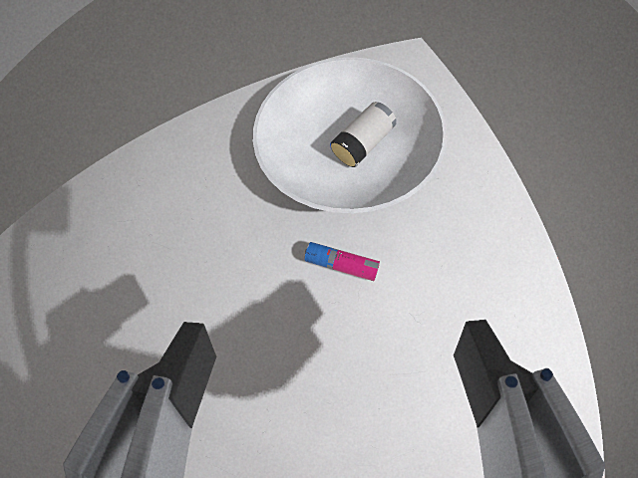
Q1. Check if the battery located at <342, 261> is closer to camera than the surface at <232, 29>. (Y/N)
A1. Y

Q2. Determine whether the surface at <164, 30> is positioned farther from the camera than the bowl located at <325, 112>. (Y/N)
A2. Y

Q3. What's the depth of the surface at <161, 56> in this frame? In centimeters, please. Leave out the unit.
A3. 163.5

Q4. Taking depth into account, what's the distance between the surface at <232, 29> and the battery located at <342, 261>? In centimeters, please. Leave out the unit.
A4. 203.6

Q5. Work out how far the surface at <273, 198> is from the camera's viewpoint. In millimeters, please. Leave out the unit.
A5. 236

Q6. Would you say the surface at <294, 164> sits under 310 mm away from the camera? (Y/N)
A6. Y

